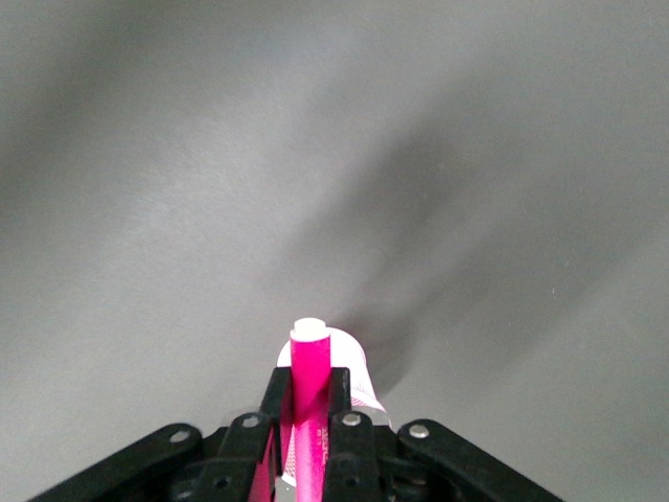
please estimate depth for point (428, 18)
I need it in cm.
29.2 centimeters
Which has the larger depth value, point (386, 462) or point (301, 259)?
point (301, 259)
So how far away from us is point (471, 189) in this picture? I need it in cm.
33.2 centimeters
How far does the camera sit from point (63, 302)? I need it in cm.
32.9 centimeters
Work out how far point (170, 185) is from the camera's viewpoint. I need it in cm.
31.0 centimeters
Point (301, 259) from point (63, 302), distance? I need it in cm.
19.8 centimeters
Say whether point (469, 287) is located less than 70 centimeters from the camera that shot this. True or false?
true
